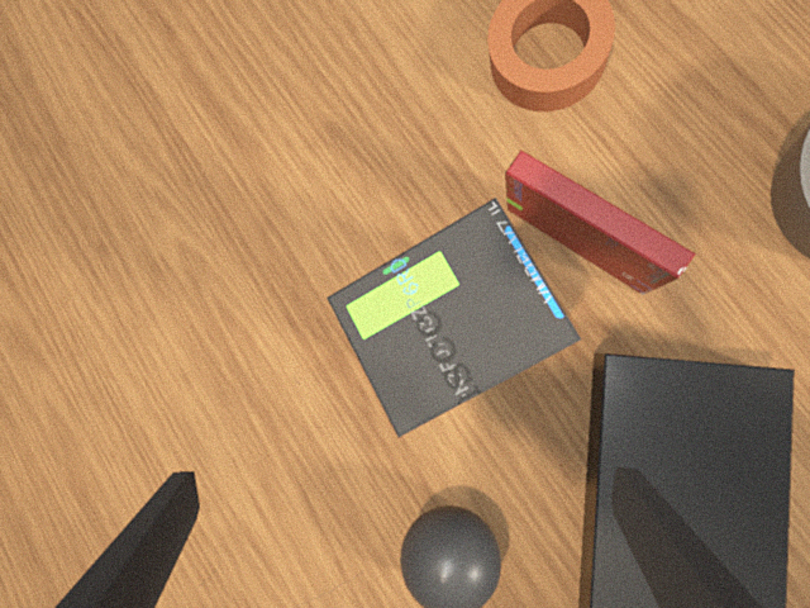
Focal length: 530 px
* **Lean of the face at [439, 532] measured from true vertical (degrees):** 42
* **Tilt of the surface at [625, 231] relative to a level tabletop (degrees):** 0
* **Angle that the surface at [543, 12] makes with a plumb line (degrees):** 0
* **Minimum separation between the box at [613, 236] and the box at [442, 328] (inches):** 1.0
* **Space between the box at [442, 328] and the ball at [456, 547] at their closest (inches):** 1.7
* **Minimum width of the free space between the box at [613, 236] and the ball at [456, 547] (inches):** 4.4
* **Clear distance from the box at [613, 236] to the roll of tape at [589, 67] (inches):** 1.5
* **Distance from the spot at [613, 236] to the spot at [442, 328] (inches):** 3.6
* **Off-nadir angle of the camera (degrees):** 13
